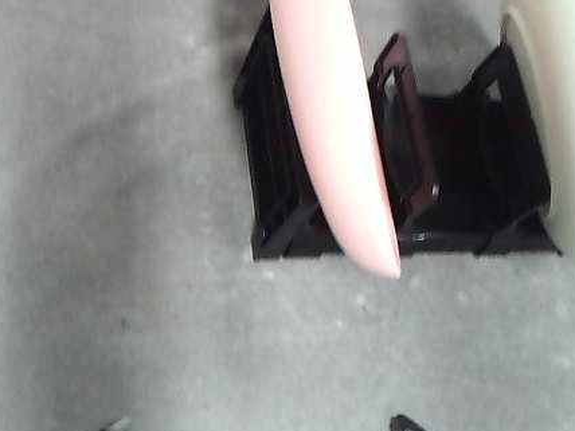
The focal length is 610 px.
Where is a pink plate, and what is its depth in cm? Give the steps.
Position in the image: (331, 117)
Edge pixels: (295, 130), (371, 115)
Span in the image = √((371 − 295)² + (130 − 115)²) = 77 px
Real span ≈ 3.1 cm
Distance = focal length × real span ÷ span in the image = 610 × 3.1 ÷ 77 = 24.6 cm
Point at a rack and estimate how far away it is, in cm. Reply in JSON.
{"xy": [284, 169], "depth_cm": 31.9}
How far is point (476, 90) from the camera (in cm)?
40.3
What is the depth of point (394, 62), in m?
0.357
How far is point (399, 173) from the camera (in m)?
0.367
